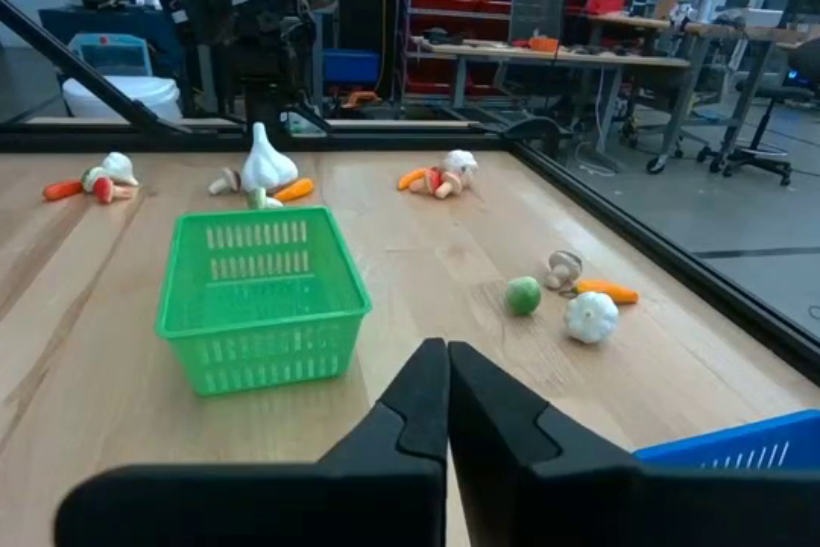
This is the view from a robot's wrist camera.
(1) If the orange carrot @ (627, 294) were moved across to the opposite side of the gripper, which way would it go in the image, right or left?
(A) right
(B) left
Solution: B
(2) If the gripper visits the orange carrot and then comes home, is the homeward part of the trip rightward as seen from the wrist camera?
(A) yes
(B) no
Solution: B
